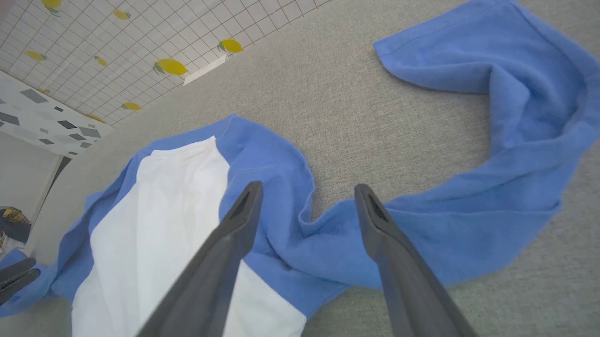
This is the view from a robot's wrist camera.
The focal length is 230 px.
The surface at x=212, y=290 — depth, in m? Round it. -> The surface at x=212, y=290 sits about 0.06 m away.
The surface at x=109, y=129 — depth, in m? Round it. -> The surface at x=109, y=129 sits about 1.17 m away.
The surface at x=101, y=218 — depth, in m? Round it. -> The surface at x=101, y=218 sits about 0.26 m away.
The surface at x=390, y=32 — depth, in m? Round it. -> The surface at x=390, y=32 sits about 0.21 m away.
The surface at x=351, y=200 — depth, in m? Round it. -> The surface at x=351, y=200 sits about 0.14 m away.
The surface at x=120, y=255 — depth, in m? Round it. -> The surface at x=120, y=255 sits about 0.23 m away.
